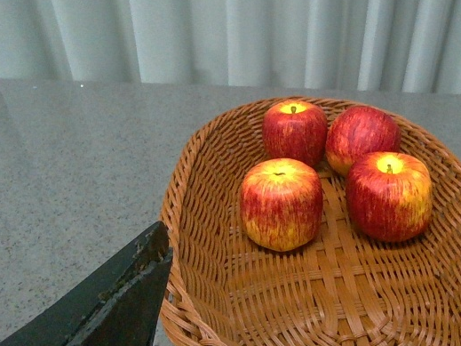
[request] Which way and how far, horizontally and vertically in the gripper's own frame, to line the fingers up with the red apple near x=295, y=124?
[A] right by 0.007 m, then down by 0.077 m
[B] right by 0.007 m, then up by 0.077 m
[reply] [A] right by 0.007 m, then down by 0.077 m
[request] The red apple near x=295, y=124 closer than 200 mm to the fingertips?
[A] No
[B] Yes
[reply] [A] No
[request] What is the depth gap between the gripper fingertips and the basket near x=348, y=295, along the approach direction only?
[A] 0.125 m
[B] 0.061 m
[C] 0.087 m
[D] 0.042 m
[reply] [C] 0.087 m
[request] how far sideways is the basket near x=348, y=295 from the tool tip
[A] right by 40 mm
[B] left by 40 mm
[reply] [A] right by 40 mm
